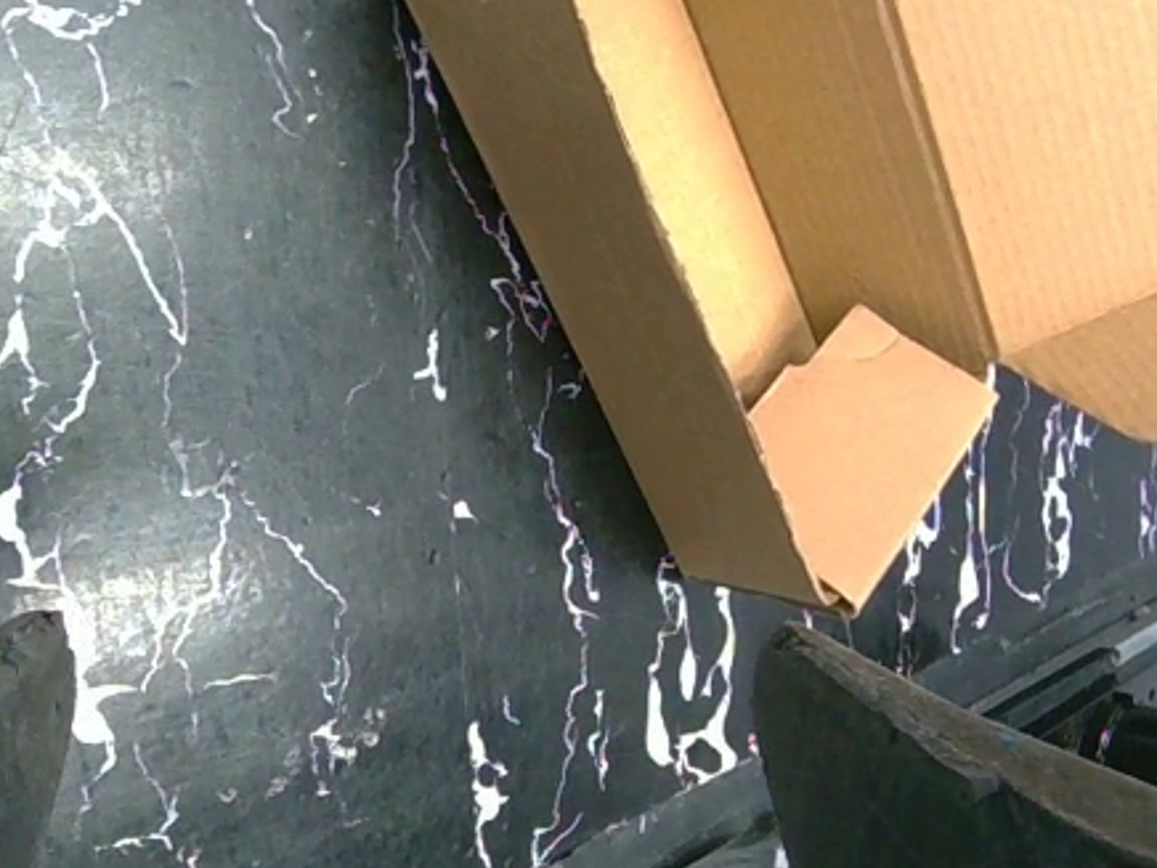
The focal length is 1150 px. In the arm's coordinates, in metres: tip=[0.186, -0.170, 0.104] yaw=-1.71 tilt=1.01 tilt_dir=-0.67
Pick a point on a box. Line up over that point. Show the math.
Box: at (951, 112)
Where the gripper would land: (113, 578)
Error right in the picture: about 0.200 m
Error up in the picture: about 0.112 m
Picture right, in the arm's axes = (cos(yaw), sin(yaw)) = (cos(-1.71), sin(-1.71)) = (-0.139, -0.990)
Picture up, in the arm's axes = (-sin(yaw), cos(yaw)) = (0.990, -0.139)
Move = error right * picture right + error up * picture up = 0.200 * (-0.139, -0.990) + 0.112 * (0.990, -0.139) = (0.083, -0.214) m
Goal = tip + move = (0.186, -0.170) + (0.083, -0.214) = (0.269, -0.384) m
Length of the move = sqrt(0.083^2 + (-0.214)^2) = 0.230 m
Lined up to begin with (within 0.02 m)? 0.230 >= 0.02, so no
